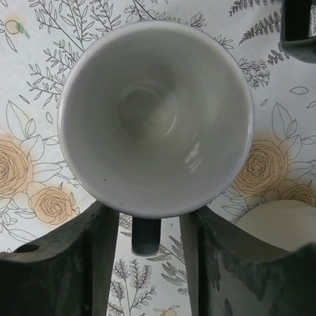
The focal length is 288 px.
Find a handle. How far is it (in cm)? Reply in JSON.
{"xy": [146, 241], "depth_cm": 13.5}
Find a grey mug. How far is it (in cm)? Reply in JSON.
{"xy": [155, 121], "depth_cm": 16.0}
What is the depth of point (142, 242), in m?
0.135
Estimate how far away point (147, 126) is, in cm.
16.0
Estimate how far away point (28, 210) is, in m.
0.194
